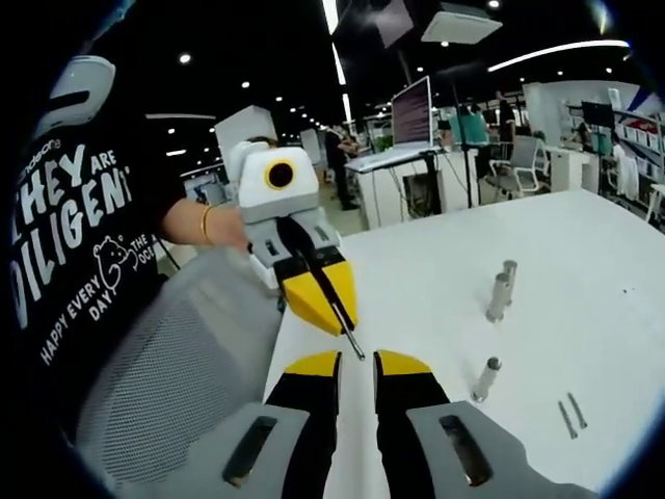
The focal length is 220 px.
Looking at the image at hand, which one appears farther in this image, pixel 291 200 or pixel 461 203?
pixel 461 203

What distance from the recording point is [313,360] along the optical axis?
0.307 feet

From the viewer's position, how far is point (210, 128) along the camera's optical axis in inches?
136.88

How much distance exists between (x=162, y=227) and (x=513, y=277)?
56.2cm

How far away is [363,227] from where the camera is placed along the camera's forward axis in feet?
8.934

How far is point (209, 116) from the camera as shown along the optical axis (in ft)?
10.050

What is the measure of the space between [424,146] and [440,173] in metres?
1.472

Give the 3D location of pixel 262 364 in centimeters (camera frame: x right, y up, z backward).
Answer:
(-12.4, -16.3, -28.0)

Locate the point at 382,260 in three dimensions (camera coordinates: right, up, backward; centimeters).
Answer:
(7.3, -1.2, -43.5)

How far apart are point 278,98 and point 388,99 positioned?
250.2cm

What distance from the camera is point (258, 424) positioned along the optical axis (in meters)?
0.047

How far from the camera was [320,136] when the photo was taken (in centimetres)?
450.2

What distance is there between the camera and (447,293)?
30.2cm

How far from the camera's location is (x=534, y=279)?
0.839ft

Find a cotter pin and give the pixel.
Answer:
(349, 332)

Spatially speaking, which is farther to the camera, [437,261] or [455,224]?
[455,224]

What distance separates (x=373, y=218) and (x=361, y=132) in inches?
129.57

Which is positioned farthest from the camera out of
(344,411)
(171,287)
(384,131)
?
(384,131)
